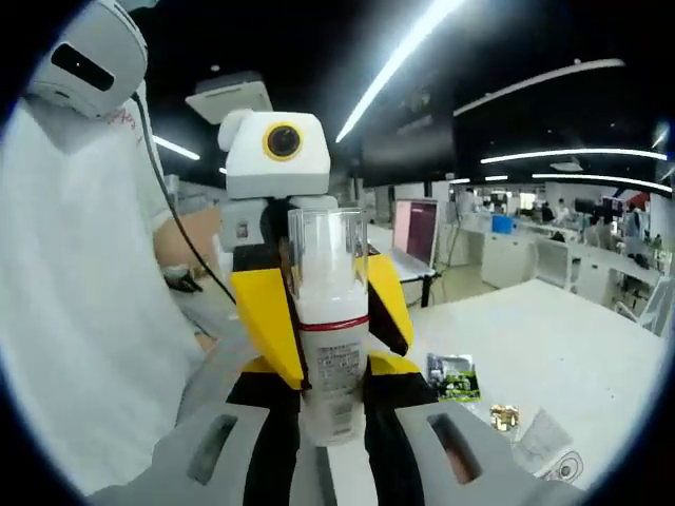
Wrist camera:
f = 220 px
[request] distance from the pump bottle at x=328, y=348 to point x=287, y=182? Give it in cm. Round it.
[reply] around 12 cm
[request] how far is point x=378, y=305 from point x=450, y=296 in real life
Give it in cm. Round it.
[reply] around 280 cm
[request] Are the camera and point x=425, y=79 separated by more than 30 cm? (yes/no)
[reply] yes
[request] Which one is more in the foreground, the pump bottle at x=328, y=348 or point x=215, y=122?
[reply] the pump bottle at x=328, y=348
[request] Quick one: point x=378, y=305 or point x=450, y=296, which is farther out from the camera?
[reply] point x=450, y=296
